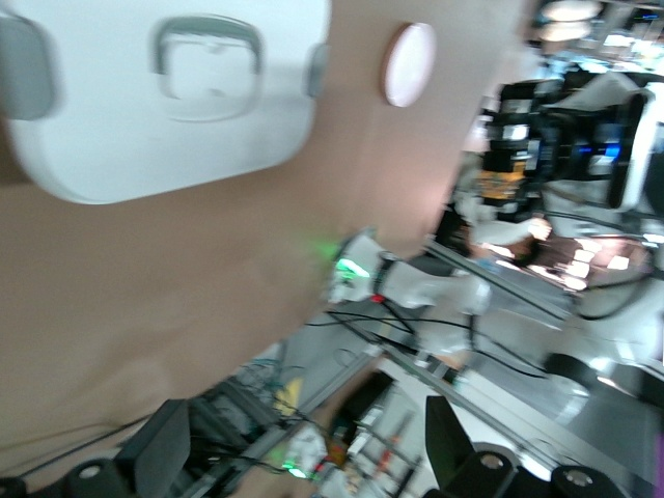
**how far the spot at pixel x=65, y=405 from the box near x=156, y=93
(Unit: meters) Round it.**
0.54 m

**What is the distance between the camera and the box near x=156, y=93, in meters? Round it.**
0.36 m

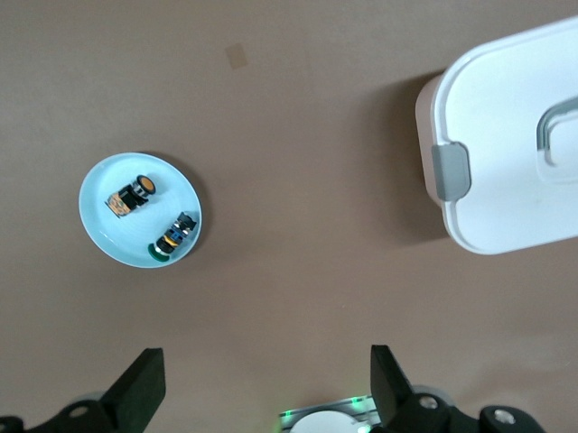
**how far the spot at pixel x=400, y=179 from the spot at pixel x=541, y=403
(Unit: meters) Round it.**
0.56 m

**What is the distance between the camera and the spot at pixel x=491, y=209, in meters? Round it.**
0.40 m

